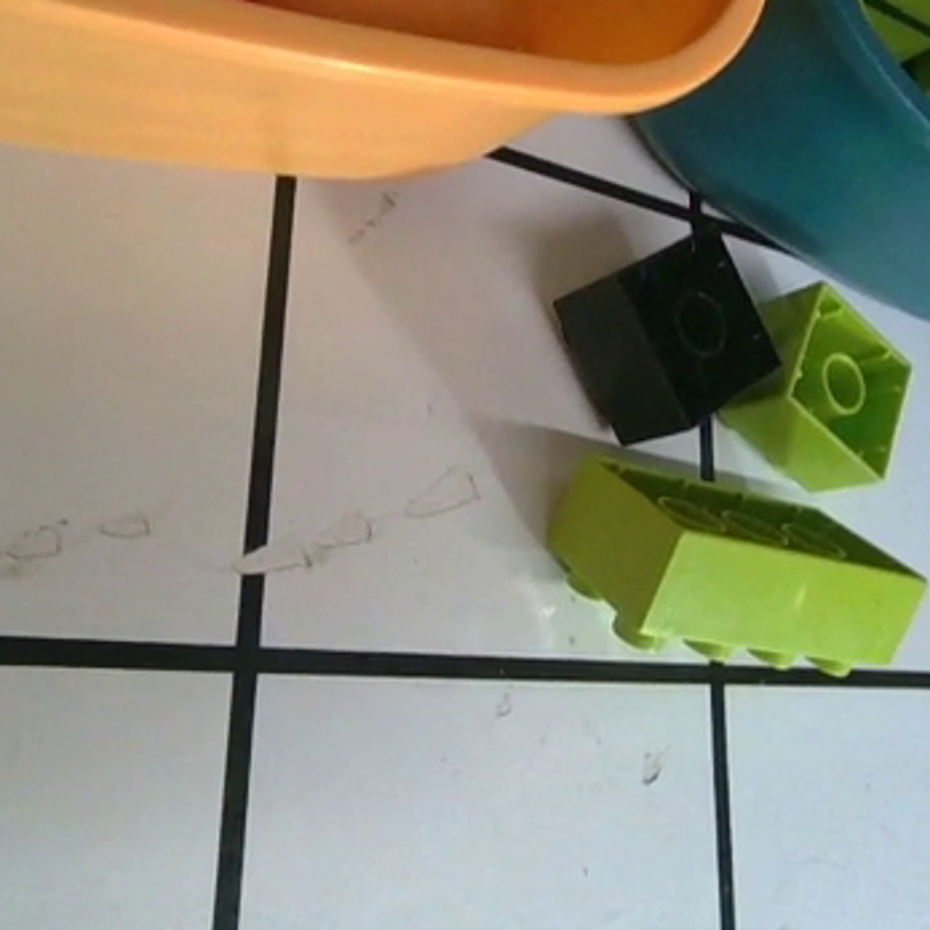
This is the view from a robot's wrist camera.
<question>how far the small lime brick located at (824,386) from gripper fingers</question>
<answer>14.6 cm</answer>
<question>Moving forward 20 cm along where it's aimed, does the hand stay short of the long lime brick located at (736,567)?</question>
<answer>no</answer>
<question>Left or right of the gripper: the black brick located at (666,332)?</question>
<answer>right</answer>
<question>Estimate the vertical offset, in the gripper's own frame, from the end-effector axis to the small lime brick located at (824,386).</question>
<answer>3.4 cm down</answer>
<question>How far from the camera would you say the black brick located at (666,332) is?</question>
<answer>19.6 cm</answer>
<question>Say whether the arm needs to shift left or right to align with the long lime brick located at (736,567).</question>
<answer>right</answer>
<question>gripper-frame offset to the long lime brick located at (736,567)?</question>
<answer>4.4 cm right, 4.0 cm down, 7.2 cm forward</answer>
